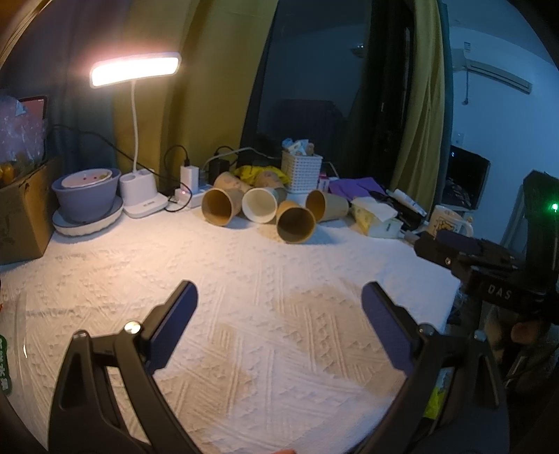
Input: The spot at x=135, y=362 vs the spot at x=435, y=257: is the first one nearer the camera?
[A] No
[B] Yes
Output: B
Input: Is the spot at x=422, y=283 less than 70cm out from the lens?
[A] Yes
[B] No
Output: A
Input: Of the spot at x=251, y=376 and the spot at x=175, y=246, which lies nearer to the camera?
[A] the spot at x=251, y=376
[B] the spot at x=175, y=246
Output: A
Input: Given 7cm, is the spot at x=311, y=398 nearer the camera than that?
[A] Yes
[B] No
Output: B
